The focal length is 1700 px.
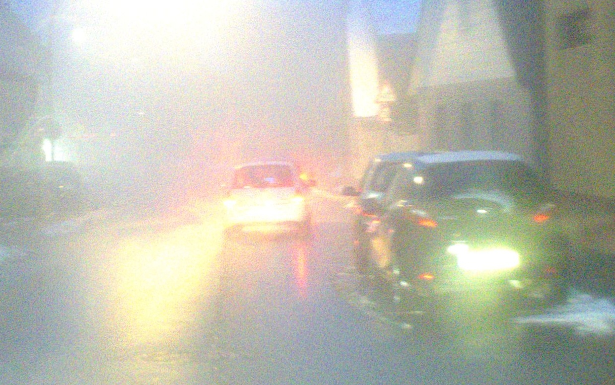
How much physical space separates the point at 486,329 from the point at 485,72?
1782cm

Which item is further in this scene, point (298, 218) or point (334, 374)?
point (298, 218)

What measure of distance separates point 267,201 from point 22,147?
17253 millimetres

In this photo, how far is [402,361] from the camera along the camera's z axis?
12594 mm

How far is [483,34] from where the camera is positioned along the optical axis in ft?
109

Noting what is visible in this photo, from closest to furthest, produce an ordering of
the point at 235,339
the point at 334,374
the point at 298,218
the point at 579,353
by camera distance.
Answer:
the point at 334,374
the point at 579,353
the point at 235,339
the point at 298,218

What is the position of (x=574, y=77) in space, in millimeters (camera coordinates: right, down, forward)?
(3660, -1562, 23433)

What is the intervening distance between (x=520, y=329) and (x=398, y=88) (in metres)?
37.4

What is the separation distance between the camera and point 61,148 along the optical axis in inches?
1788

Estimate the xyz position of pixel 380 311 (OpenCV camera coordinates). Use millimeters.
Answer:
(712, 1142, 16489)

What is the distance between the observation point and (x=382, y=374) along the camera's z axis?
1195 cm

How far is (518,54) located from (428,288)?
15.8 metres

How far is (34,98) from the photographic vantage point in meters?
47.0

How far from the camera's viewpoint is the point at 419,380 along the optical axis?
11513mm

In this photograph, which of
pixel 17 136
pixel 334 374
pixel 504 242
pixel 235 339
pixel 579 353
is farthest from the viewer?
pixel 17 136

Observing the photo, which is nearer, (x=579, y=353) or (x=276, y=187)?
(x=579, y=353)

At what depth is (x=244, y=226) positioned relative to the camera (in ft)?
102

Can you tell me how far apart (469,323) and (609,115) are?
6.46 metres

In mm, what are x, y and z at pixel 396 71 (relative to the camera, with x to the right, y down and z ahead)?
(2771, -3729, 52913)

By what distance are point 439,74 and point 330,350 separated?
2335cm

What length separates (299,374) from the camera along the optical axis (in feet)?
40.1

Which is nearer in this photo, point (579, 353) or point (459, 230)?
point (579, 353)

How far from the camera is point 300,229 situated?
102 feet
